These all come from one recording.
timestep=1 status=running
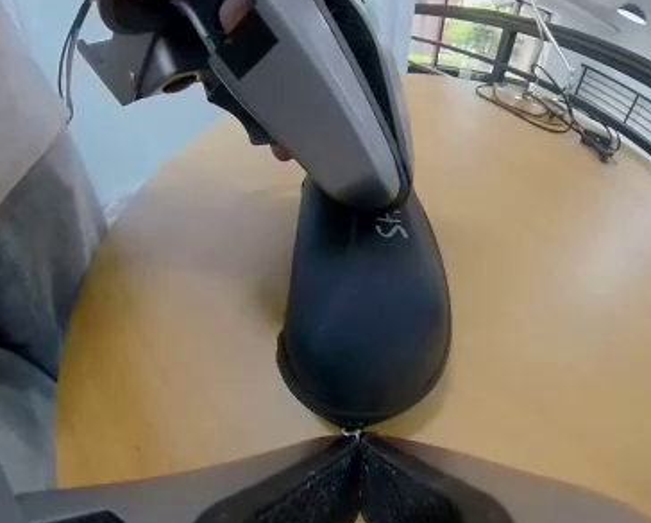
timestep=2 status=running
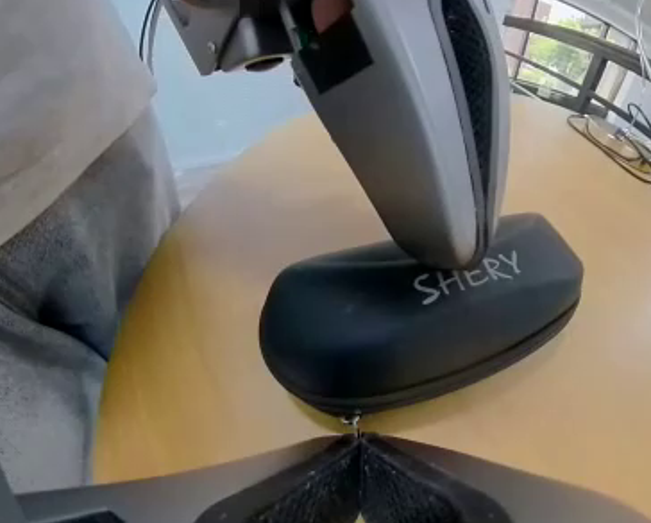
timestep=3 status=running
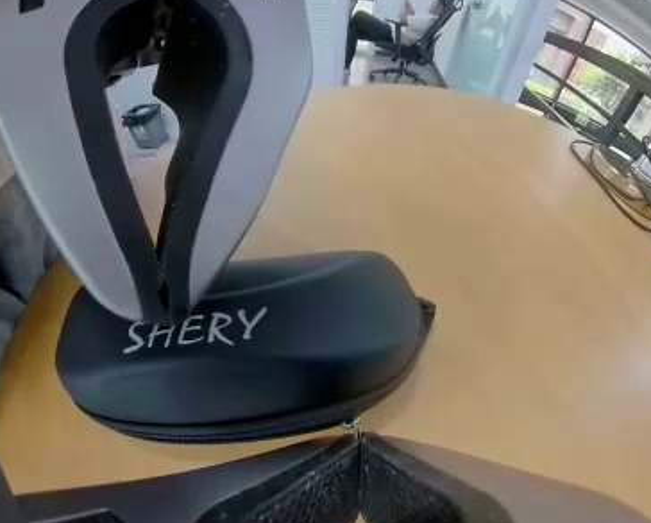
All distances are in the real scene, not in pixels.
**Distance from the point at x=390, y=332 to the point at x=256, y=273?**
The real-world distance between the point at x=256, y=273 and the point at x=390, y=332 is approximately 5.3cm.

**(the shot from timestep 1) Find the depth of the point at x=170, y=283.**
From where the picture was taken, the point at x=170, y=283 is about 17.1cm away.

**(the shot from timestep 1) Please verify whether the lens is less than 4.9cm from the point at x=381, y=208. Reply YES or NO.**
NO.

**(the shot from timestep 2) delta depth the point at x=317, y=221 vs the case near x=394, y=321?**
The distance from the camera to the point at x=317, y=221 minus the distance to the case near x=394, y=321 comes out to 12.3cm.

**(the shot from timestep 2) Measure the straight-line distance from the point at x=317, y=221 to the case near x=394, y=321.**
The actual distance between the point at x=317, y=221 and the case near x=394, y=321 is close to 13.7cm.

